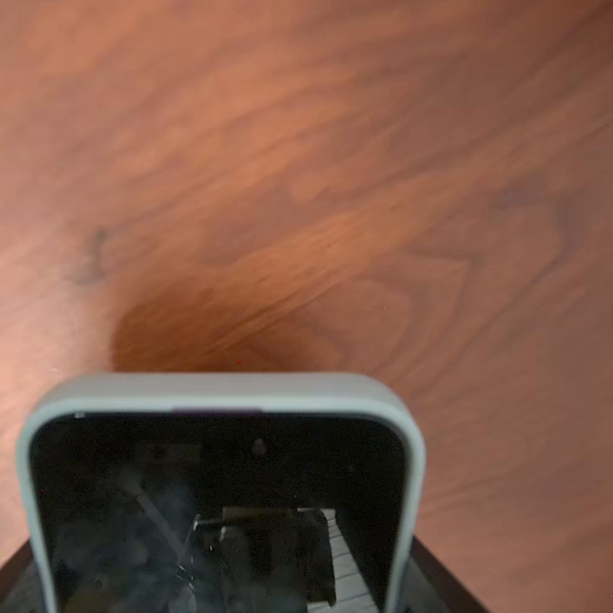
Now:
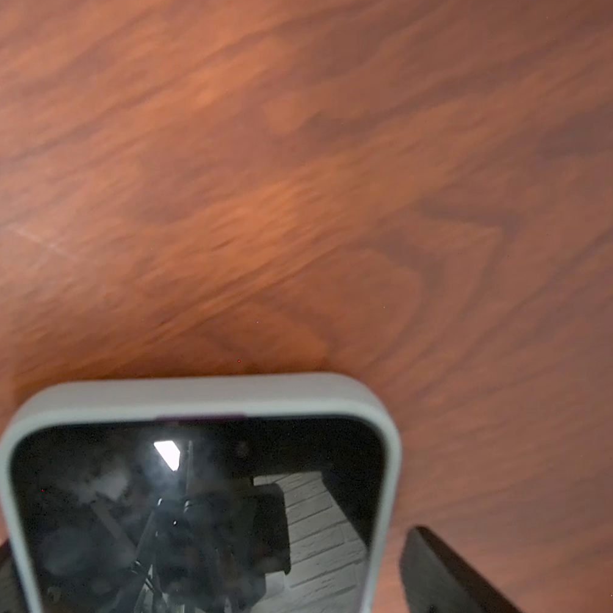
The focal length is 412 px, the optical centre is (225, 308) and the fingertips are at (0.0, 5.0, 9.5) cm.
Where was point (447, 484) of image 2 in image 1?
[448, 472]
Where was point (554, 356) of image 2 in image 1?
[525, 360]
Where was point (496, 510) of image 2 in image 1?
[496, 495]
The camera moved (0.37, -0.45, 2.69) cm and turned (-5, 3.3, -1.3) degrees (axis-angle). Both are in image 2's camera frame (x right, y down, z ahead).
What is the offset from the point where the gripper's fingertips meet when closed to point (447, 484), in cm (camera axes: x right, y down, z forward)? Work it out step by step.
Same point in image 1: (448, 472)
Lens distortion: small
With the camera's turn undone = (448, 472) rotated by (5, -3.3, 1.3) degrees = (409, 432)
Disparity in y = 432 - 484 = -52 px
Pixels from centre = 432 - 308 = 124 px
Depth = (focal length * move down - pixels from centre * move ahead) / disparity = (412 * (-0.45) - 124 * 2.69) / (-52) = (-185.4 - 333.56) / (-52) = -518.96 / (-52) = 10.0 cm
Right of the camera ≈ 5.4 cm
Down from the camera ≈ 4.0 cm
Offset = (right, down, depth) - fingertips = (5.4, 4.0, 10.0) - (0.0, 5.0, 9.5) = (5.4, -1.0, 0.5) cm
Between the fingers? no
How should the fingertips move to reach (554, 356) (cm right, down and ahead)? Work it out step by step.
Same point in image 1: (525, 360)
Lens distortion: small
With the camera's turn undone = (525, 360) rotated by (5, -3.3, 1.3) degrees = (487, 329)
Disparity in x = 487 - 554 = -67 px
Pixels from centre = 487 - 225 = 262 px
Depth = (focal length * move right - pixels from centre * move ahead) / disparity = (412 * 0.37 - 262 * 2.69) / (-67) = (152.44 - 704.78) / (-67) = -552.34 / (-67) = 8.2 cm
Right of the camera = (x - centre x) * depth / focal length = (554 - 225) * 8.2 / 412 = 6.5 cm
Down from the camera = (y - centre y) * depth / focal length = (356 - 308) * 8.2 / 412 = 1.0 cm
Offset = (right, down, depth) - fingertips = (6.5, 1.0, 8.2) - (0.0, 5.0, 9.5) = (6.5, -4.0, -1.3) cm
Between the fingers? no
